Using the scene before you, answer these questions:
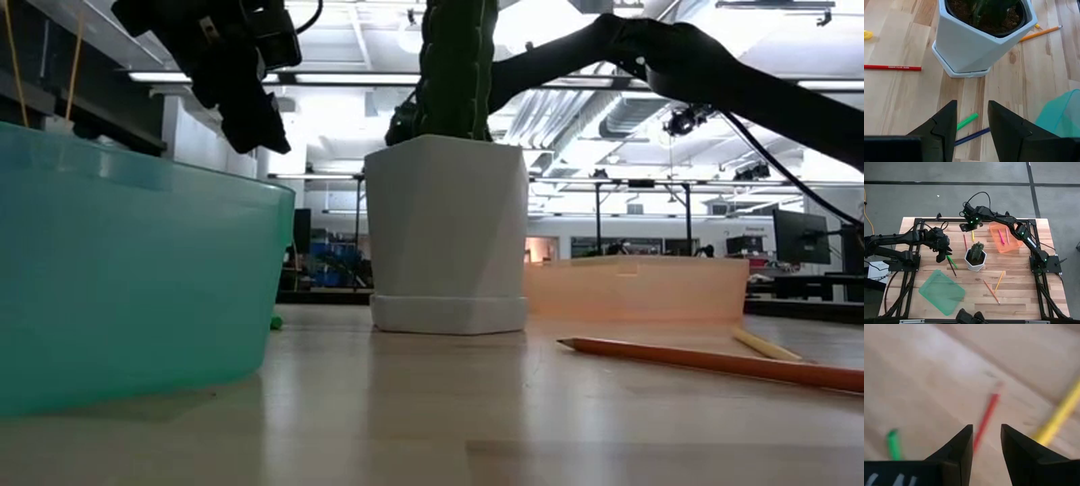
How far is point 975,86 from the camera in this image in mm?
294

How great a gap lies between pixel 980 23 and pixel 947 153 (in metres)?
0.163

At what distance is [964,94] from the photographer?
281 mm

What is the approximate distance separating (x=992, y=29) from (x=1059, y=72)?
0.272m

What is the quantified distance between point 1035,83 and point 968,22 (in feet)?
0.749

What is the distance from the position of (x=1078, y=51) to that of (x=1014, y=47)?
8.28 inches

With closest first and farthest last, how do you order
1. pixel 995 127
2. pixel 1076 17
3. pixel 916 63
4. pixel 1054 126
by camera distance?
pixel 995 127 < pixel 1054 126 < pixel 916 63 < pixel 1076 17

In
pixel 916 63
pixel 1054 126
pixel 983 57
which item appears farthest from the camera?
pixel 916 63

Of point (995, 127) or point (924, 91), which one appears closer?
point (995, 127)

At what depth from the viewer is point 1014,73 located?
337mm

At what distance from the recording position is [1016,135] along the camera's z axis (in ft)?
0.219

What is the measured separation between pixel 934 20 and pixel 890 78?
0.527 ft

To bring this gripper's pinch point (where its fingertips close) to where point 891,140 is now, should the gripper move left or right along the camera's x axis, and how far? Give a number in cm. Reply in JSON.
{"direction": "left", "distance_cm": 2.2}

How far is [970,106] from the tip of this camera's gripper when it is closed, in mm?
169

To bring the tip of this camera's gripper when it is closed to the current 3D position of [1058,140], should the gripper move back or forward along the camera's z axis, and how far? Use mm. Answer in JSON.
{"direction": "back", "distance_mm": 67}

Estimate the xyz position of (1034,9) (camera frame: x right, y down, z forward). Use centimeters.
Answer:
(18.4, -21.0, 44.2)

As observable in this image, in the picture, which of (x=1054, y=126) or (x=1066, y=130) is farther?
(x=1066, y=130)

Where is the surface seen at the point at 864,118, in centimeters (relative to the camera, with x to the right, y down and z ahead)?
(-16.8, 5.9, 21.4)

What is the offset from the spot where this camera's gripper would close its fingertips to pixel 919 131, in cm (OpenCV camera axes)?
(-2.4, 0.1, -5.0)

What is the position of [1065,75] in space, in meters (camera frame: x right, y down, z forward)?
(0.237, -0.014, 0.384)

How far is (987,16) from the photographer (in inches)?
7.21

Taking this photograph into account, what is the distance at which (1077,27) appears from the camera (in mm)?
473

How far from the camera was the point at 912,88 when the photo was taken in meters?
0.254

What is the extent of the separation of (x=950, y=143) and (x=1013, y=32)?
159 millimetres

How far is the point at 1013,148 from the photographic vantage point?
0.068 meters

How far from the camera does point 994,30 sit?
0.196 metres

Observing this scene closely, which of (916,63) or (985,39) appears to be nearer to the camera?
(985,39)
